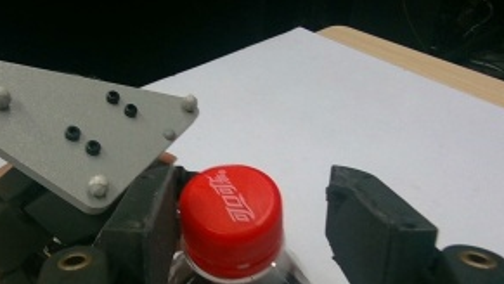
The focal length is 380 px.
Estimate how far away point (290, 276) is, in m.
0.13
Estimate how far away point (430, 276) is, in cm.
6.9
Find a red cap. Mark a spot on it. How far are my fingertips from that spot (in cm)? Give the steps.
Where the fingertips would meet: pixel (248, 201), depth: about 11.2 cm
Red cap: pixel (231, 194), depth: about 11.1 cm
Ahead = object depth - fingertip depth = 11.1 - 11.2 = -0.1 cm
Right of the fingertips: about -0.5 cm
Down from the fingertips: about -0.2 cm
Distance = sqrt(ahead^2 + right^2 + down^2) = sqrt((-0.1)^2 + (-0.5)^2 + (-0.2)^2) = 0.5 cm
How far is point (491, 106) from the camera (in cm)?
41.1
